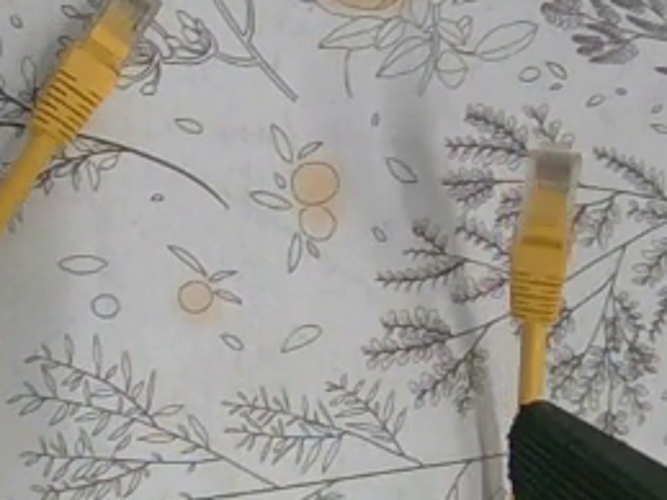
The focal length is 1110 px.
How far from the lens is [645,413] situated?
0.32 metres

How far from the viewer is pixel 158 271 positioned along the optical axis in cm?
26.6

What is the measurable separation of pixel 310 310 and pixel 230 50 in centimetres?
6.8

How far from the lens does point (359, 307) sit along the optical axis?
11.28 inches

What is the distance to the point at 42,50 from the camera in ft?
0.84

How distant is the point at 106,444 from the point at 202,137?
0.08 metres

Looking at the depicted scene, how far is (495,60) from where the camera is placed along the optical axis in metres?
0.30

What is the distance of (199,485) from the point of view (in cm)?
26.8

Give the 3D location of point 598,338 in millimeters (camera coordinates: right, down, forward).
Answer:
(71, 25, 314)

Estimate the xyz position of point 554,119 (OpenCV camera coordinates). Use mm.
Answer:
(59, -35, 312)

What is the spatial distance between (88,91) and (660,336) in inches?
6.85

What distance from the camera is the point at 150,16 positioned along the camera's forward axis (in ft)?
0.88

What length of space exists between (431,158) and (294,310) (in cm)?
5.5

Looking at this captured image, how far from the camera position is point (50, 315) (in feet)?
0.84

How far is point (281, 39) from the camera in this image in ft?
0.92

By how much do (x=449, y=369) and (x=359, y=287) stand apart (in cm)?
3.4

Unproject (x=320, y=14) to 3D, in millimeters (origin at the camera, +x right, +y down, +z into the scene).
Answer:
(-4, -60, 286)
